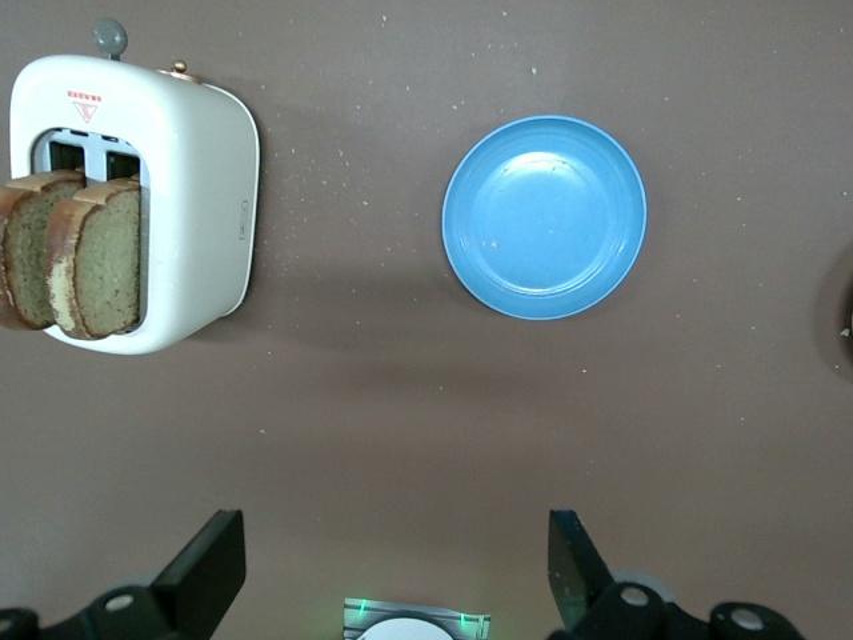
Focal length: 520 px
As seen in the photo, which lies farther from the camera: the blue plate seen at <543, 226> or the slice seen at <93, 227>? The blue plate
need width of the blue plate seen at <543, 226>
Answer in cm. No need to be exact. ~20 cm
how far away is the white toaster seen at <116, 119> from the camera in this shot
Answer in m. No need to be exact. ~0.36 m
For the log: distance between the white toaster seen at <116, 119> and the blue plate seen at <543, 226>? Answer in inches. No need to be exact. ~15 in
